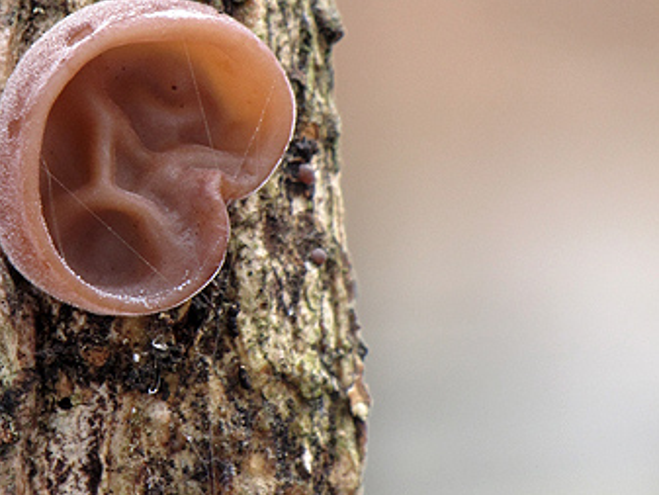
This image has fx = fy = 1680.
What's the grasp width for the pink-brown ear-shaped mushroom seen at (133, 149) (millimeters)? Around 24 mm across.
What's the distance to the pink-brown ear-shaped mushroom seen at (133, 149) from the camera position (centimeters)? 12.7 cm.
